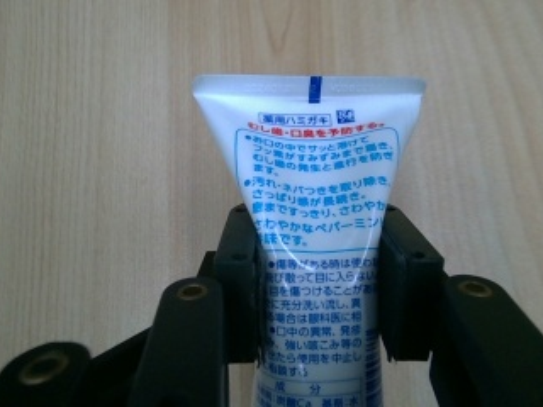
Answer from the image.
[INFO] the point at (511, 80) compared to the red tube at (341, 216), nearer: no red tube in view
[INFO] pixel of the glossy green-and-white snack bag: no glossy green-and-white snack bag visible
[INFO] distance from camera to the white toothpaste tube at (309, 153) (inches): 3.3
